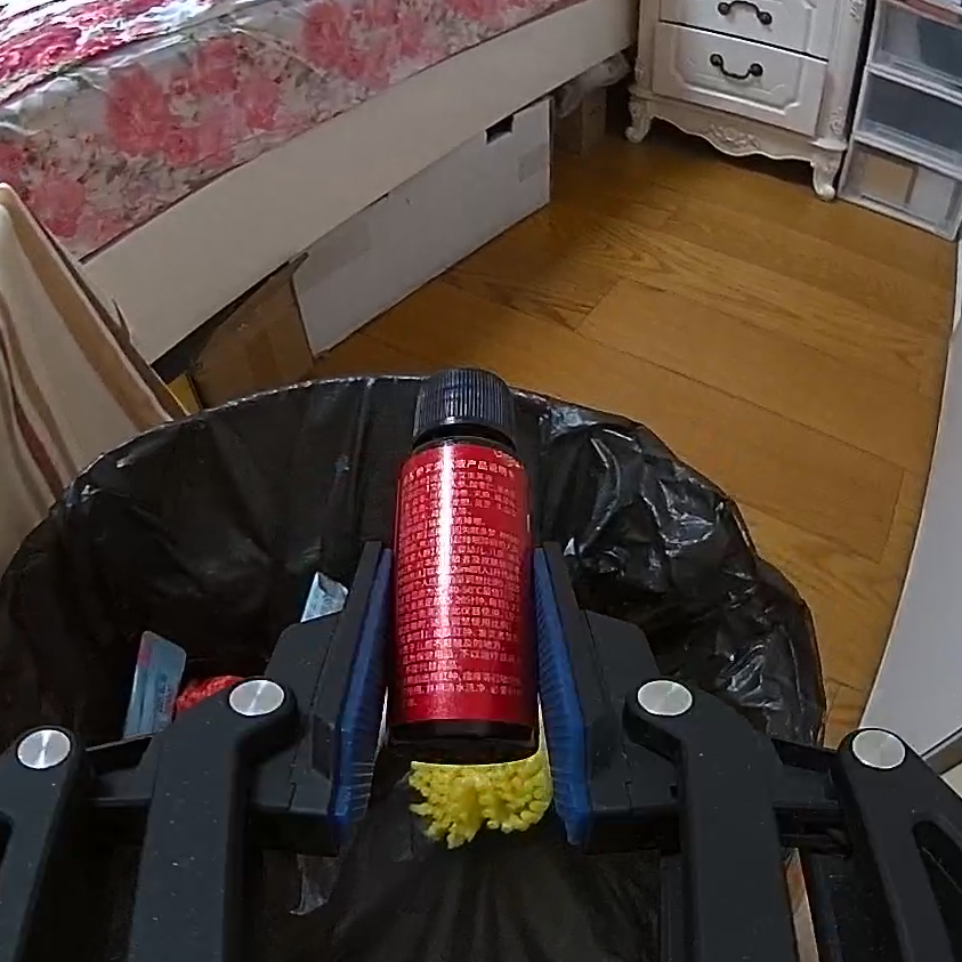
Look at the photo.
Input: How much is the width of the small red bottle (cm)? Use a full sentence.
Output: The small red bottle measures 2.1 cm across.
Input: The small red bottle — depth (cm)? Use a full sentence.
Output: The estimated depth of the small red bottle from the camera is 9.2 cm.
